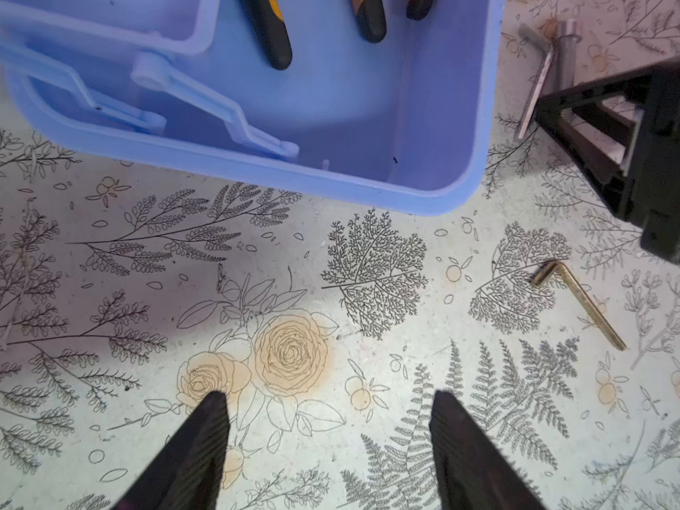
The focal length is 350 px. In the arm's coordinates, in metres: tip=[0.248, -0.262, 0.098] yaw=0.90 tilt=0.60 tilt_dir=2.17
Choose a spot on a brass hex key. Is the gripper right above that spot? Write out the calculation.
Brass hex key: pixel (589, 302)
Where the gripper would land: (291, 332)
Error right in the image ≈ 0.178 m
Error up in the image ≈ 0.009 m
Image right, in the arm's axes = (cos(yaw), sin(yaw)) = (cos(0.90), sin(0.90)) = (0.622, 0.783)
Image up, in the arm's axes = (-sin(yaw), cos(yaw)) = (-0.783, 0.622)
Move = error right * image right + error up * image up = 0.178 * (0.622, 0.783) + 0.009 * (-0.783, 0.622) = (0.104, 0.145) m
Target = tip + move = (0.248, -0.262) + (0.104, 0.145) = (0.352, -0.117) m
Length of the move = sqrt(0.104^2 + 0.145^2) = 0.178 m
Lined up (within 0.02 m)? 0.178 >= 0.02, so no
